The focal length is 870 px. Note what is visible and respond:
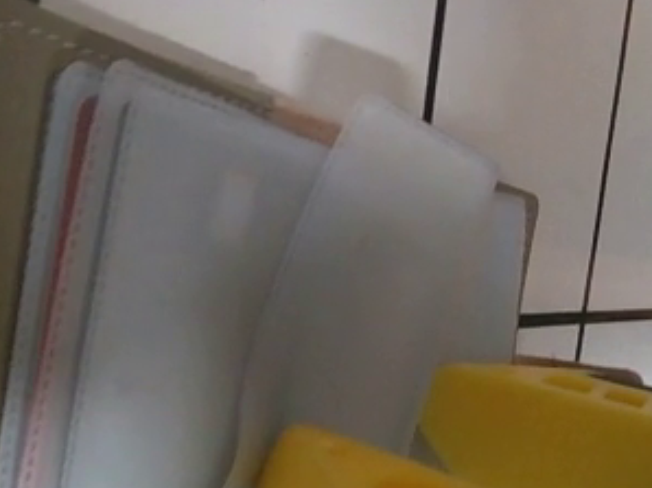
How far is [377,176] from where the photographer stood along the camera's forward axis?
0.543ft

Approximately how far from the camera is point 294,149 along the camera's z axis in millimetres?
148

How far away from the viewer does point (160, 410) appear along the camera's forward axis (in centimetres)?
12.9

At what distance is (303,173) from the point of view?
0.491ft

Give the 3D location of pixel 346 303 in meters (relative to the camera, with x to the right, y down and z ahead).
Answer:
(0.004, 0.011, 0.159)

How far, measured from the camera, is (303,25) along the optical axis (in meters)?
0.157

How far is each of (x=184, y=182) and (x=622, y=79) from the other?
18.6 cm

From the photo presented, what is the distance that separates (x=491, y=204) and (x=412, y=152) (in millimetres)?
34

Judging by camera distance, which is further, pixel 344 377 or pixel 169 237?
pixel 344 377

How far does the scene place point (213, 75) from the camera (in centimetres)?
14.1

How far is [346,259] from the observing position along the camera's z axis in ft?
0.520

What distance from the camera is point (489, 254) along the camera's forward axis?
0.670 feet

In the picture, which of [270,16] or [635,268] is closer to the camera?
[270,16]

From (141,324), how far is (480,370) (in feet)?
0.301

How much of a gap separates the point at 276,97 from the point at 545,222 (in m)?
0.114

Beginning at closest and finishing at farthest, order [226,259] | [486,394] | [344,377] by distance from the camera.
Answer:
[226,259] < [344,377] < [486,394]

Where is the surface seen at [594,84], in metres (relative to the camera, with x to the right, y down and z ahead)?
(0.074, -0.044, 0.256)

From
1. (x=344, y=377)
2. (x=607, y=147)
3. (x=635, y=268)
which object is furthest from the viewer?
(x=635, y=268)

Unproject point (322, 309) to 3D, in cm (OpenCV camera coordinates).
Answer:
(-0.1, 1.2, 15.4)

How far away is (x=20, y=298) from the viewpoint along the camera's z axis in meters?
0.109

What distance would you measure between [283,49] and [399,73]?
0.118 ft

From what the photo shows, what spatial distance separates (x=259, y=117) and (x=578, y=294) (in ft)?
0.501

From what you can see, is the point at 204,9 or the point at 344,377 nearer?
the point at 204,9
